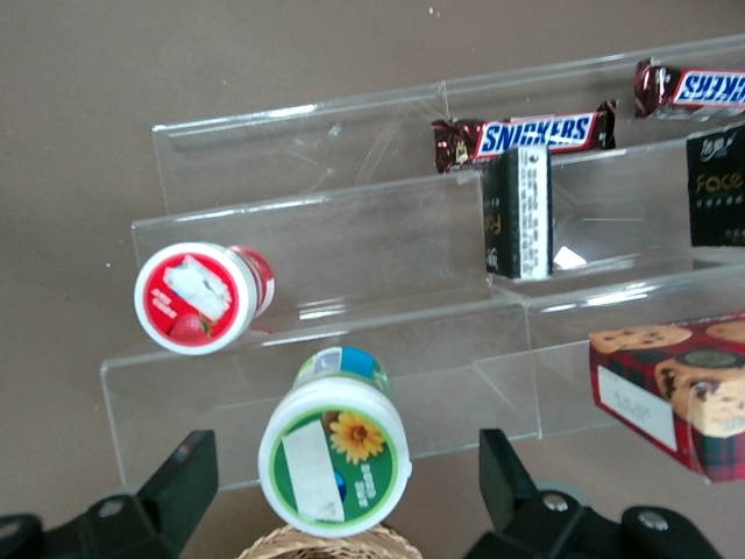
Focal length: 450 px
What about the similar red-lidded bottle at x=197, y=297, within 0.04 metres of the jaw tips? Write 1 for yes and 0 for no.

0

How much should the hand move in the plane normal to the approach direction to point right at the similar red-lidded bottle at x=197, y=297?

left by 0.076 metres / up by 0.037 metres

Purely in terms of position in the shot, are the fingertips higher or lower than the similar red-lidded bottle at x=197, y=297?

lower

